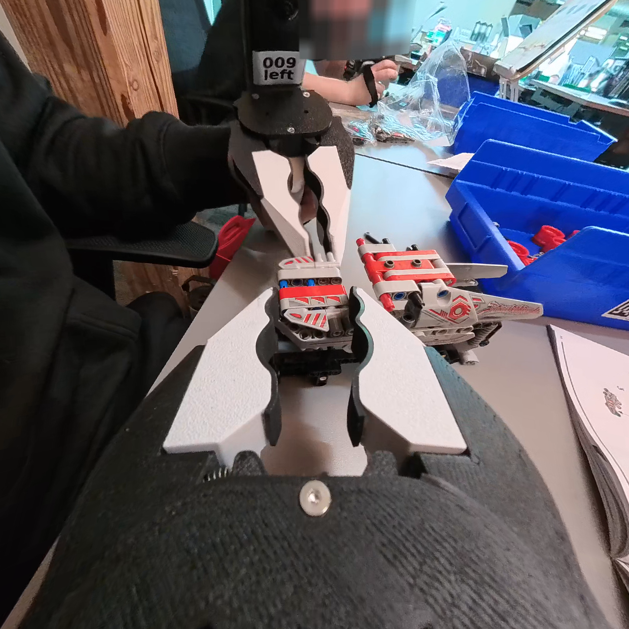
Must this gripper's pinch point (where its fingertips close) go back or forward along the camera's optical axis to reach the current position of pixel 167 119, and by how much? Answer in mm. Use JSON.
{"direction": "forward", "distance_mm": 115}

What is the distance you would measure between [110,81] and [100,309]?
0.509m

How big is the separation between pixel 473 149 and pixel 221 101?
2.257 ft

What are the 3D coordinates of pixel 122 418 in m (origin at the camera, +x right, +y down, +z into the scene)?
(-0.152, 0.083, 0.209)

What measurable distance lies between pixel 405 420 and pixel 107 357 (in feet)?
0.780

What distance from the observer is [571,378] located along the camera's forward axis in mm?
231

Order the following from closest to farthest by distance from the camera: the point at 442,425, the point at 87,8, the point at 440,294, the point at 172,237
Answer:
the point at 442,425 < the point at 440,294 < the point at 172,237 < the point at 87,8

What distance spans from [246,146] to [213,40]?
0.850m

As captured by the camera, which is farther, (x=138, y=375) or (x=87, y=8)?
(x=87, y=8)

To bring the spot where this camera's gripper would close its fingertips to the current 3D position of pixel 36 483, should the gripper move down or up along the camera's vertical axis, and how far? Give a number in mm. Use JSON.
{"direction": "down", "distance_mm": 112}

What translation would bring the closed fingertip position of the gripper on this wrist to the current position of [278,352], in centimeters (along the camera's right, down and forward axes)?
(-2.3, 3.9, 1.7)

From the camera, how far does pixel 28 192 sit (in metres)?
0.193

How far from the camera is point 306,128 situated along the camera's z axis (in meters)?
0.199

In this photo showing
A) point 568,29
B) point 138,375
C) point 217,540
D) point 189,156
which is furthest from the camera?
point 568,29

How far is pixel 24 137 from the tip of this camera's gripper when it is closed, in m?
0.308

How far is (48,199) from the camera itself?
266 mm

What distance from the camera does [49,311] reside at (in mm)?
176

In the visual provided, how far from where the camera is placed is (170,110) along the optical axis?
0.594 meters

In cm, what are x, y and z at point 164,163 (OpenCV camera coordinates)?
(-15.1, -15.2, 26.7)

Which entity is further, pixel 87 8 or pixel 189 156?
pixel 87 8

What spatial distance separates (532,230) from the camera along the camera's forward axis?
1.332 feet

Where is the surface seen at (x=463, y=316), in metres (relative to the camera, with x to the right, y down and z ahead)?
(0.082, 0.001, 0.145)

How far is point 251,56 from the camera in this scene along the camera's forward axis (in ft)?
0.590

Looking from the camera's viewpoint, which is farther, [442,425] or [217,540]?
[442,425]

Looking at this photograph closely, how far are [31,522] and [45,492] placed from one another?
0.014 metres

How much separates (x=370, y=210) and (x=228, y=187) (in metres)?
0.198

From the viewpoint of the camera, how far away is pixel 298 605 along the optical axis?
38mm
